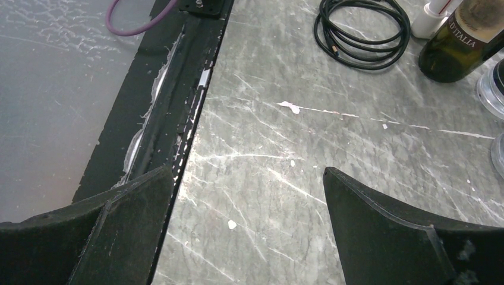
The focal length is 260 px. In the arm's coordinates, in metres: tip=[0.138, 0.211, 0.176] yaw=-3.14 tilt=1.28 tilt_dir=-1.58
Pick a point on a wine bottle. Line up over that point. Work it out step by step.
Wine bottle: pixel (466, 41)
Where the gripper would land: (248, 214)
Offset right in the image ≈ 0.278 m
Offset up in the image ≈ 0.209 m
Image right, in the arm's axes = (cos(yaw), sin(yaw)) = (cos(-3.14), sin(-3.14)) = (-1.000, -0.002)
Image up, in the arm's axes = (-sin(yaw), cos(yaw)) = (0.002, -1.000)
Move = offset right × image right + offset up × image up = 0.278 × (-1.000, -0.002) + 0.209 × (0.002, -1.000) = (-0.278, -0.210) m
New position = tip + move = (0.138, 0.211) + (-0.278, -0.210) = (-0.140, 0.001) m
Length of the move = √((-0.278)² + (-0.210)²) = 0.348 m
Lined up before the move (within 0.02 m)? 0.348 ≥ 0.02, so no
